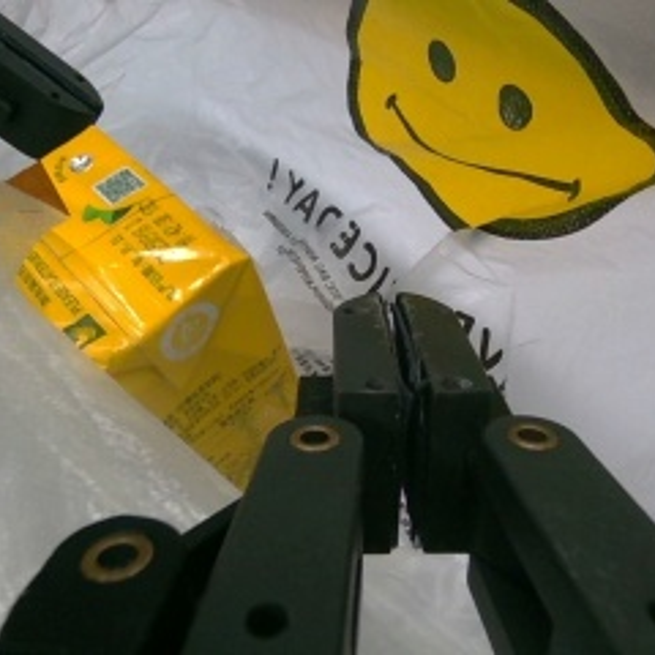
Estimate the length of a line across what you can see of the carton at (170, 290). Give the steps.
True size ≈ 3.5 cm
Opposite edges: (104, 366), (221, 233)
Size in pixels = √((221 − 104)² + (366 − 233)²) = 177 px
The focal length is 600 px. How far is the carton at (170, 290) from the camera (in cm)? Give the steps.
Depth = focal length × true size ÷ size in pixels = 600 × 3.5 ÷ 177 = 11.9 cm
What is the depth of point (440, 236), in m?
0.24
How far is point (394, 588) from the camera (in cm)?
17.8
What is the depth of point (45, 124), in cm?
18.1
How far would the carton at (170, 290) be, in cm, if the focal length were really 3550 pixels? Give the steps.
Depth = focal length × true size ÷ size in pixels = 3550 × 3.5 ÷ 177 = 70.2 cm
